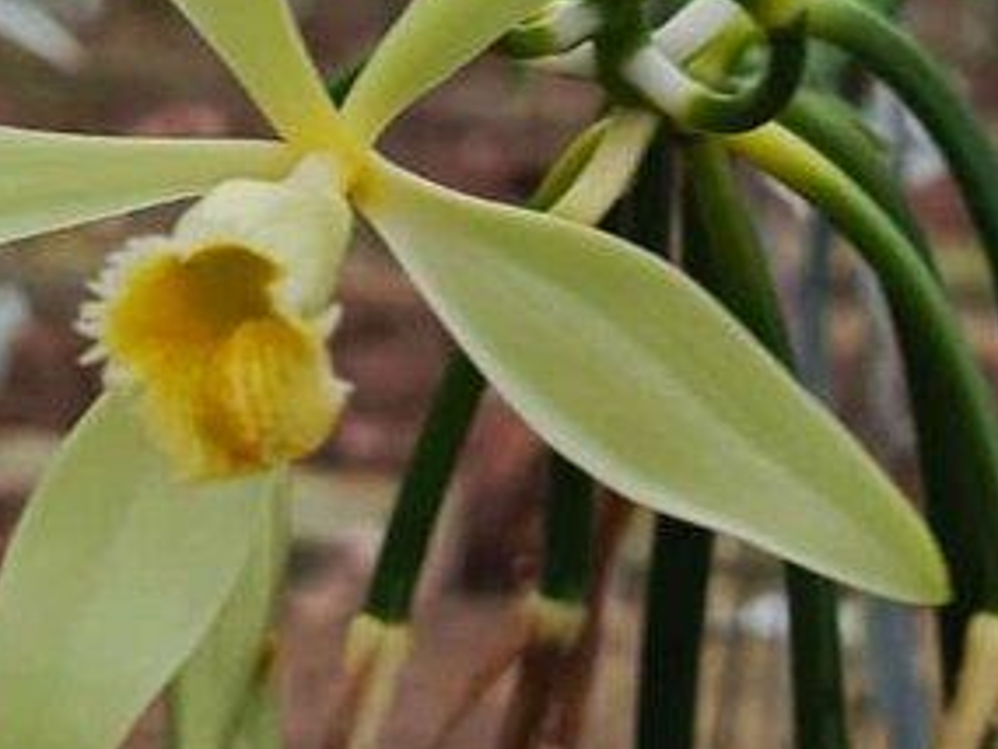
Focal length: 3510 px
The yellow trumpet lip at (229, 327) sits 28 centimeters from the camera.
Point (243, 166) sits 29 centimeters from the camera.
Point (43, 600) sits 28 centimeters from the camera.
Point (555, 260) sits 27 centimeters from the camera.
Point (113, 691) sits 28 centimeters from the camera.
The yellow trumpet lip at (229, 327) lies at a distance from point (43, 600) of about 3 centimeters.
